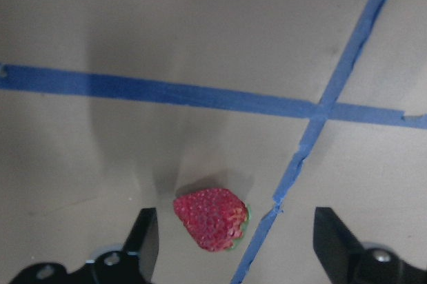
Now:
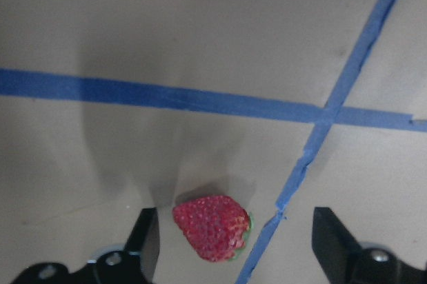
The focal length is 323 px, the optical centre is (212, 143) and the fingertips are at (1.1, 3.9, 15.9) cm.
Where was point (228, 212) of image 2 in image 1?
[227, 203]
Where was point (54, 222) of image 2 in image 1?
[60, 214]
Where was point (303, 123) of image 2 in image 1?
[299, 118]
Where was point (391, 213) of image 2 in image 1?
[386, 208]
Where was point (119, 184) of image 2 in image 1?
[122, 177]
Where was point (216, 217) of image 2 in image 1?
[215, 208]
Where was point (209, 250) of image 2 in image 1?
[208, 240]
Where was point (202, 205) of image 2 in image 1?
[202, 197]
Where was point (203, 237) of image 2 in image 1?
[202, 227]
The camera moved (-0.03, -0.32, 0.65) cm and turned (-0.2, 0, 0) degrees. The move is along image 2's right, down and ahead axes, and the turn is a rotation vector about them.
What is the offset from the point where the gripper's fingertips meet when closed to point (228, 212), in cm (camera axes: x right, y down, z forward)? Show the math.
Match in image 1: (227, 203)
Lens distortion: small
With the camera's turn undone = (227, 203) rotated by (0.2, 0, 0) degrees = (227, 202)
Parallax in y = 202 - 212 = -10 px
Pixels from centre = 202 - 143 = 59 px
Depth = (focal length * move down - pixels from centre * move ahead) / parallax = (323 * (-0.32) - 59 * 0.65) / (-10) = (-103.36 - 38.35) / (-10) = -141.71 / (-10) = 14.2 cm
Right of the camera = (x - centre x) * depth / focal length = (228 - 212) * 14.2 / 323 = 0.7 cm
Down from the camera = (y - centre y) * depth / focal length = (212 - 143) * 14.2 / 323 = 3.0 cm
From the fingertips = (right, down, depth) - fingertips = (0.7, 3.0, 14.2) - (1.1, 3.9, 15.9) = (-0.4, -0.9, -1.7) cm
If I closed now, would that point be between the fingertips? maybe
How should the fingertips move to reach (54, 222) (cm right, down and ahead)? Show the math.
Match in image 1: (60, 214)
Lens distortion: small
With the camera's turn undone = (60, 214) rotated by (0.2, 0, 0) degrees = (60, 213)
Parallax in y = 213 - 222 = -9 px, too small to triangulate
Depth by eye ≈ 14.8 cm
Right of the camera = (x - centre x) * depth / focal length = (54 - 212) * 14.8 / 323 = -7.2 cm
Down from the camera = (y - centre y) * depth / focal length = (222 - 143) * 14.8 / 323 = 3.6 cm
From the fingertips = (right, down, depth) - fingertips = (-7.2, 3.6, 14.8) - (1.1, 3.9, 15.9) = (-8.3, -0.3, -1.1) cm
If I closed now, would that point be between the fingertips? no
